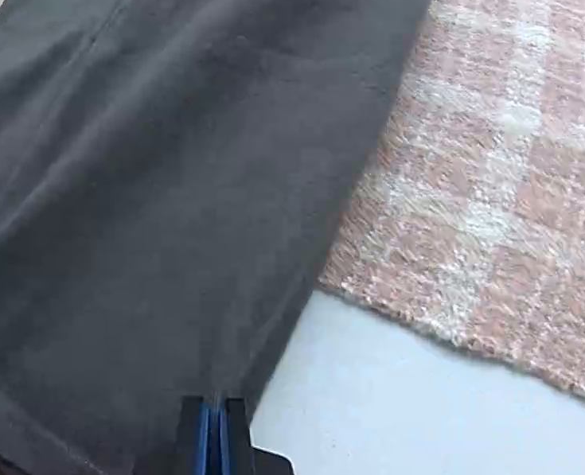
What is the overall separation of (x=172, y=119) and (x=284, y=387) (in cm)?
9.3

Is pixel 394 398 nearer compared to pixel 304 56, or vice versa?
pixel 394 398

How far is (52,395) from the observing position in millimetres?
136

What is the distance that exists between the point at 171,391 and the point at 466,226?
0.09 metres

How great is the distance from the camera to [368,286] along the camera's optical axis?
13.1 cm

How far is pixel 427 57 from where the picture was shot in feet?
0.51

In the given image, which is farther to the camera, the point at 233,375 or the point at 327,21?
the point at 327,21

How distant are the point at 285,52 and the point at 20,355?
0.14 meters

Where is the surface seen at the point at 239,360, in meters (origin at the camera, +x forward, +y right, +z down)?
(0.128, -0.014, 0.033)

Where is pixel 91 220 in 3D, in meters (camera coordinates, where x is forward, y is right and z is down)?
(0.153, -0.066, -0.006)

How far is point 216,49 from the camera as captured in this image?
0.519 ft

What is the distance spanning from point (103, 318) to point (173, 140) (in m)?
0.06

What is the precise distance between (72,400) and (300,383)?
0.233ft

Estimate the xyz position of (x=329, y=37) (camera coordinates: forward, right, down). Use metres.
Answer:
(0.160, 0.014, -0.069)

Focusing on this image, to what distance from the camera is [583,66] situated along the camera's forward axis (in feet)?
0.46

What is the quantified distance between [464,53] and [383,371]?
0.351 ft

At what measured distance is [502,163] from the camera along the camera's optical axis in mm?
135

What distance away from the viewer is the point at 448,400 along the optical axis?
0.12 metres

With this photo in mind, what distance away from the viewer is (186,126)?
0.16 meters

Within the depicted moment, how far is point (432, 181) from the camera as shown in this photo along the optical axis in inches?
5.42
